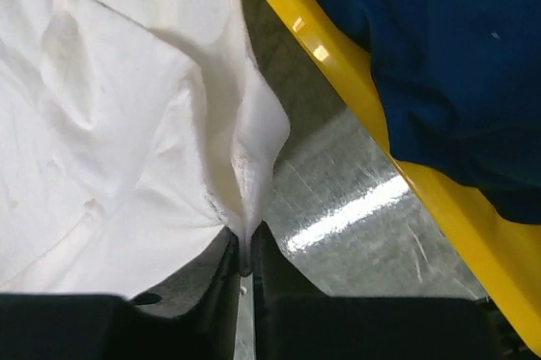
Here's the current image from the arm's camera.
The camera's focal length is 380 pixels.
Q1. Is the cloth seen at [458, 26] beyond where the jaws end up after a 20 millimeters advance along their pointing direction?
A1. yep

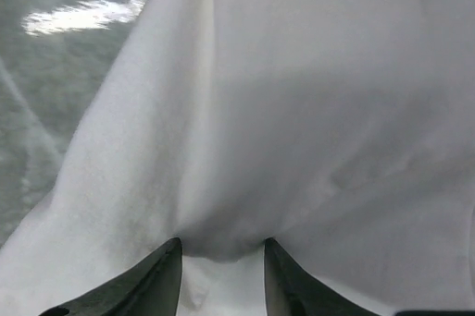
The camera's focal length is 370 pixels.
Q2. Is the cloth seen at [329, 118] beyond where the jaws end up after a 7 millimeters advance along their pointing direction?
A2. yep

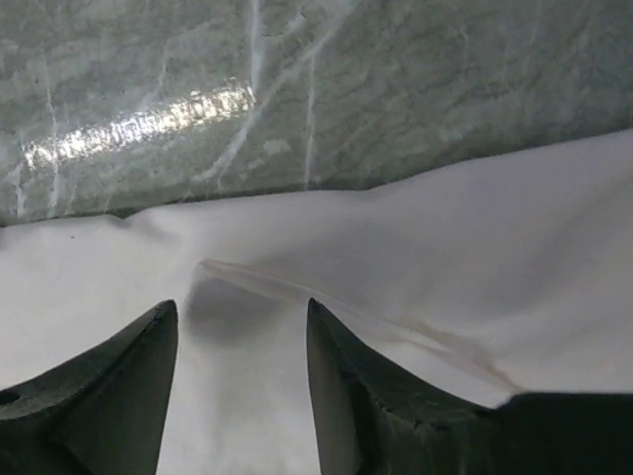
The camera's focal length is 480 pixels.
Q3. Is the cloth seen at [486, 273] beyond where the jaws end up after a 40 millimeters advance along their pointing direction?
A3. nope

